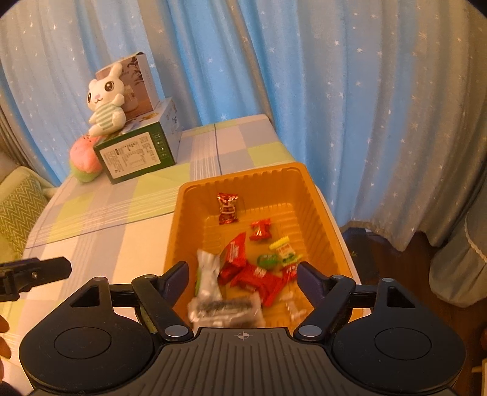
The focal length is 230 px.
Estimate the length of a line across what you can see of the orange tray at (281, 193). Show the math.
Physical size ≈ 22.2 cm
Edges: (165, 259), (327, 213)
Apparent size = √((327 - 165)² + (259 - 213)²) = 168 px
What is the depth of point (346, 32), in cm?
49.7
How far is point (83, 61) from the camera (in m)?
0.63
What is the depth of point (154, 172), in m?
0.57
